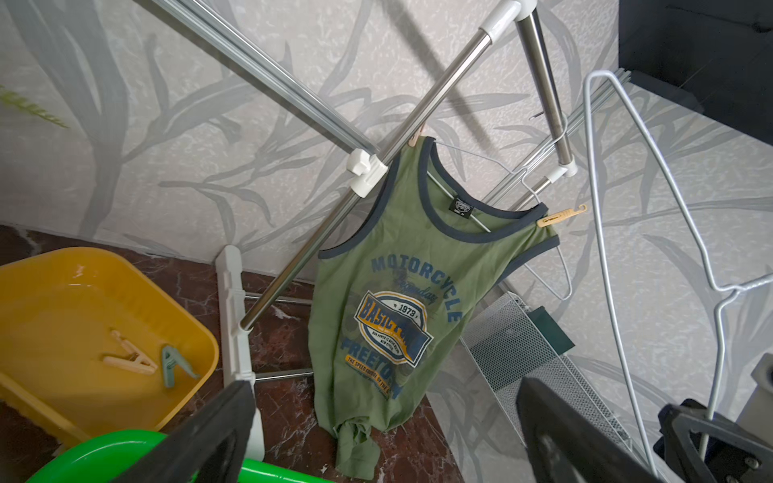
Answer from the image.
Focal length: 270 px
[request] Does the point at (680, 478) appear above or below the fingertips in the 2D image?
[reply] below
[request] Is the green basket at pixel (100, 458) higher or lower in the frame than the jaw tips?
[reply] lower
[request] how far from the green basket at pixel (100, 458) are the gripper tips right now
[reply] around 335 mm
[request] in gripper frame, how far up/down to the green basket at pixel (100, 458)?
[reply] down by 193 mm
